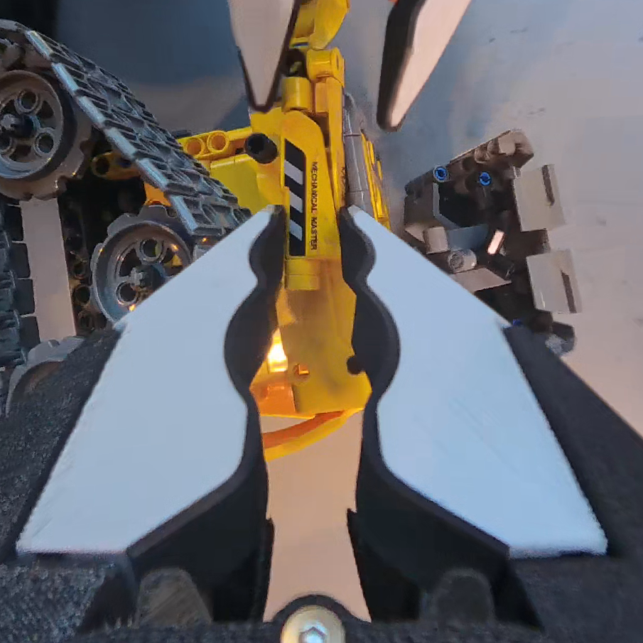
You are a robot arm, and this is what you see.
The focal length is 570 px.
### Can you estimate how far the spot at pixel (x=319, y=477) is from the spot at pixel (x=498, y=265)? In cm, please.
14.5 cm.

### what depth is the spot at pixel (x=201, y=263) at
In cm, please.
11.0 cm.

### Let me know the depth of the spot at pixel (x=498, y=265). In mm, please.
202 mm.

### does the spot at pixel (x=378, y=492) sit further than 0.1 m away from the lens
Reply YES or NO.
NO.

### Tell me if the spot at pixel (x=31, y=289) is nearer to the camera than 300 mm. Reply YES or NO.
YES.

